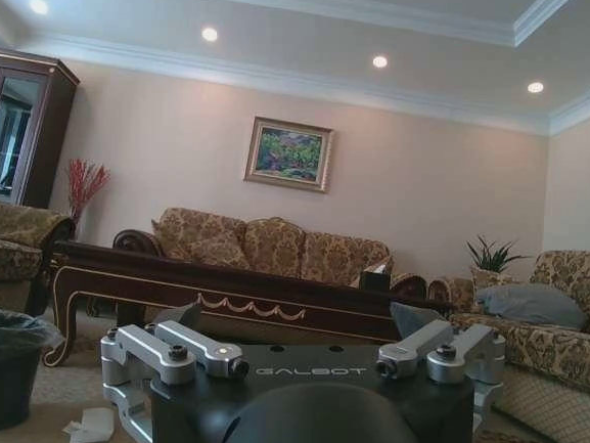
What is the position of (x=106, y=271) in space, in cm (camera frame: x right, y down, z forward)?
(-77.9, 20.8, 161.4)

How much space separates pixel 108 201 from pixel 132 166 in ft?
1.291

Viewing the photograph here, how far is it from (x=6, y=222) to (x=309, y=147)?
2.547 m

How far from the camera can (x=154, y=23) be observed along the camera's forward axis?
340.7 cm

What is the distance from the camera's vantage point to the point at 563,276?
2.441 metres

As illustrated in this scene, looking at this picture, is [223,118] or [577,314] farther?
[223,118]

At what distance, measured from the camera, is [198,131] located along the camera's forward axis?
150.12 inches

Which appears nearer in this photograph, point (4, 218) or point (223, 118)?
point (4, 218)

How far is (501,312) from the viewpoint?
2.102 metres

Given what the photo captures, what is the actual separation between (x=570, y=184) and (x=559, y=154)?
36.7cm

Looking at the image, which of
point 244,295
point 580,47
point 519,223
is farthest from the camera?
point 519,223

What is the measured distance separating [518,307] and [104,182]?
3.428 meters

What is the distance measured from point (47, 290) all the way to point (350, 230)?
2.509 metres

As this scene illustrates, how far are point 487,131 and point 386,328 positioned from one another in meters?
3.118

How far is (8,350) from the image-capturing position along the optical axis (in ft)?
3.278

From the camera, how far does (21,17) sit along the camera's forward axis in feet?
11.787

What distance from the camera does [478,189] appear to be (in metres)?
3.928

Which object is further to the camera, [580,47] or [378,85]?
[378,85]

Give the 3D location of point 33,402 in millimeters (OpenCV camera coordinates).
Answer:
(-811, 562, 1193)

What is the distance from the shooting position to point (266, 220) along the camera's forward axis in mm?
3556

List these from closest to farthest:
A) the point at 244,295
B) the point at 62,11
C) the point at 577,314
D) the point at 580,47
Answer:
the point at 244,295, the point at 577,314, the point at 580,47, the point at 62,11

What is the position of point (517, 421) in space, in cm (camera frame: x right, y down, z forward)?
(102.5, 92.0, 187.5)

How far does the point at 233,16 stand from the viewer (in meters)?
3.181
